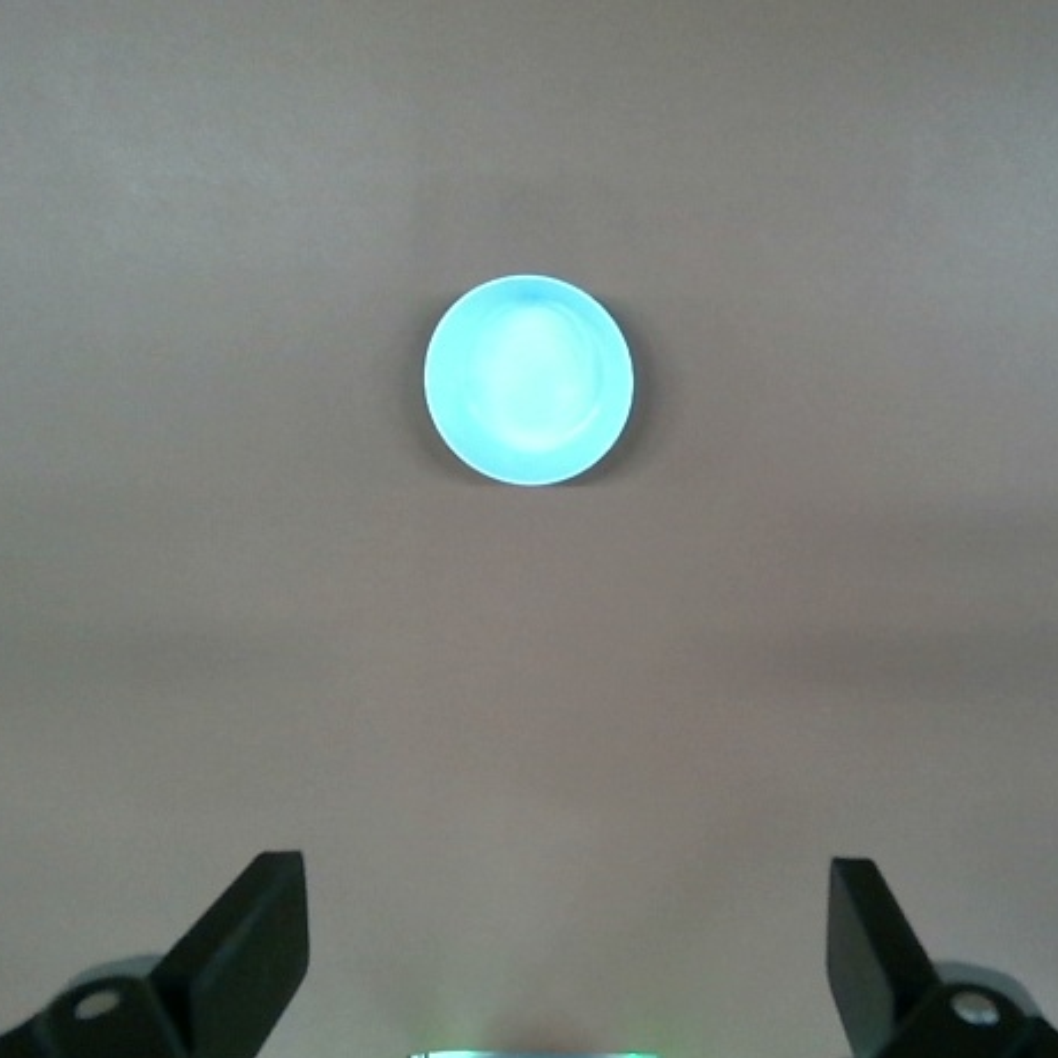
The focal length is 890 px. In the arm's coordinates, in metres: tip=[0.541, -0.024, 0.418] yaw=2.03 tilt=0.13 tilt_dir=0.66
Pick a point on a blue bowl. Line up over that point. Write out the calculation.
Blue bowl: at (531, 382)
Going straight down, the gripper lands at: (593, 487)
Error right in the image ~ -0.037 m
Error up in the image ~ 0.067 m
Image right, in the arm's axes = (cos(yaw), sin(yaw)) = (cos(2.03), sin(2.03)) = (-0.443, 0.896)
Image up, in the arm's axes = (-sin(yaw), cos(yaw)) = (-0.896, -0.443)
Move = error right * image right + error up * image up = -0.037 * (-0.443, 0.896) + 0.067 * (-0.896, -0.443) = (-0.044, -0.063) m
Goal = tip + move = (0.541, -0.024) + (-0.044, -0.063) = (0.497, -0.087) m
Length of the move = sqrt((-0.044)**2 + (-0.063)**2) = 0.077 m
Lined up already (within 0.02 m)? 0.077 >= 0.02, so no
